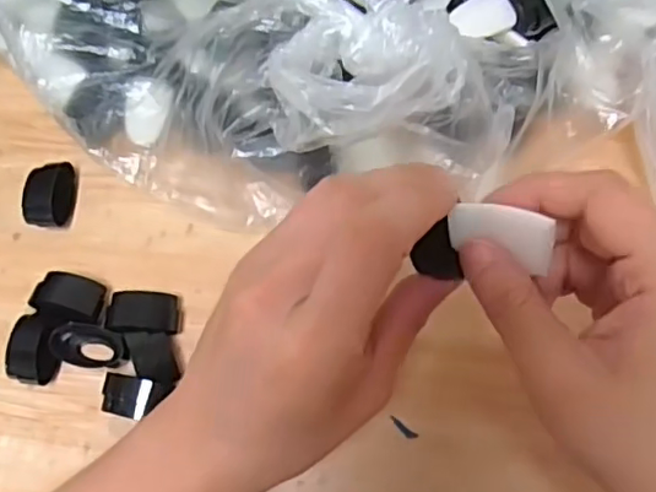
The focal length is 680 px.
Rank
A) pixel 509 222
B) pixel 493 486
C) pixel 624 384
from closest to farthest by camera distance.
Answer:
pixel 624 384 → pixel 509 222 → pixel 493 486

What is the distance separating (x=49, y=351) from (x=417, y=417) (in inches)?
6.83

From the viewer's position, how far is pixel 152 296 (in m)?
0.34

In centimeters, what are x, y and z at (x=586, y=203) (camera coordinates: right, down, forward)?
(8.2, -1.4, 21.8)

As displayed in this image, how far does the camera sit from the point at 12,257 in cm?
34.7

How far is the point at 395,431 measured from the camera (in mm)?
314

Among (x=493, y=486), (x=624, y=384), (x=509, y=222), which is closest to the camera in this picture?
(x=624, y=384)

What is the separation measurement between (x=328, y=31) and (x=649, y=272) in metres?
0.14

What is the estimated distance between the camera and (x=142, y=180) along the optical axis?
328 mm

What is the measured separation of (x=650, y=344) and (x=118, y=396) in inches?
8.83

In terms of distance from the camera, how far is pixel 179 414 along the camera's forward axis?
0.24 metres

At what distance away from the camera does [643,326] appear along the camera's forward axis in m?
0.20

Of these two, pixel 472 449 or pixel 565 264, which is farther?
pixel 472 449

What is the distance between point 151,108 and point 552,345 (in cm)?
20.9

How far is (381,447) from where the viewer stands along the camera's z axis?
0.31 meters

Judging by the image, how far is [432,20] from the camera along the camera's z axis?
0.778 ft

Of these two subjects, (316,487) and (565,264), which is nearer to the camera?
(565,264)

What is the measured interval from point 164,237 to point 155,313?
42 millimetres

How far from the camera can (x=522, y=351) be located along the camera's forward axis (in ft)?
0.72

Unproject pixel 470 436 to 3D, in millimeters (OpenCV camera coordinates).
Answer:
(65, 87, 312)

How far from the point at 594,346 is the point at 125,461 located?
6.53 inches

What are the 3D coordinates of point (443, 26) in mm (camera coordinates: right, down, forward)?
(40, -77, 240)

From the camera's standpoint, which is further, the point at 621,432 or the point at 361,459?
the point at 361,459
